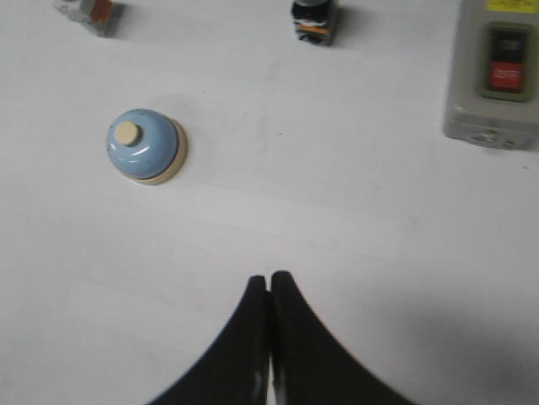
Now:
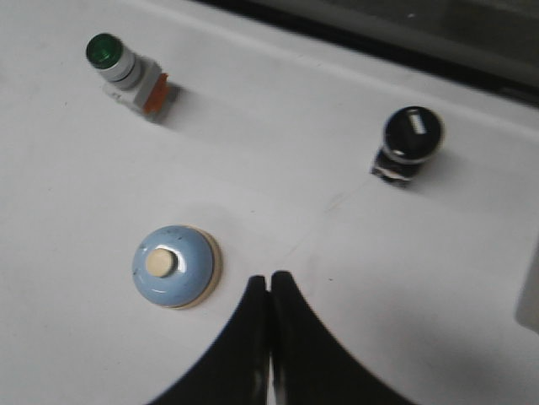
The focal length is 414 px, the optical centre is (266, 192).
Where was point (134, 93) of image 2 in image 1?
[79, 1]
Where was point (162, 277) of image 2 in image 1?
[130, 145]
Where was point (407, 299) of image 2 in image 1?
[344, 134]
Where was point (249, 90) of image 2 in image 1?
out of view
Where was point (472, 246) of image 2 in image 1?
[391, 80]
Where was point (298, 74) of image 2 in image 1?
out of view
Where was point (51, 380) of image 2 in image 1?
[54, 264]
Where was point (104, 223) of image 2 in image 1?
[78, 129]
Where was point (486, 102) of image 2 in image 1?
out of view
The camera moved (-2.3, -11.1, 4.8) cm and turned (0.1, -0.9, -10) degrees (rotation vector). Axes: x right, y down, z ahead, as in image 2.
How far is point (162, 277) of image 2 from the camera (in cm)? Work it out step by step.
Match in image 1: (130, 145)
Lens distortion: small
Corrected for the turn = (130, 145) rotated by (-0.1, 0.9, 10) degrees = (147, 124)
Disparity in y = 124 − 277 = -153 px
Pixels from centre = 124 − 192 = -68 px
Depth = (focal length × move down − pixels from centre × move ahead) / disparity = (414 × (-11.1) − (-68) × 4.8) / (-153) = (-4595.4 − (-326.4)) / (-153) = -4269 / (-153) = 27.9 cm
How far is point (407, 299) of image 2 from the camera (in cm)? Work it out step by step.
Match in image 1: (344, 134)
Lens distortion: small
Corrected for the turn = (344, 134) rotated by (-0.1, 0.9, 10) degrees = (360, 150)
Disparity in y = 150 − 299 = -149 px
Pixels from centre = 150 − 192 = -42 px
Depth = (focal length × move down − pixels from centre × move ahead) / disparity = (414 × (-11.1) − (-42) × 4.8) / (-149) = (-4595.4 − (-201.6)) / (-149) = -4393.8 / (-149) = 29.5 cm
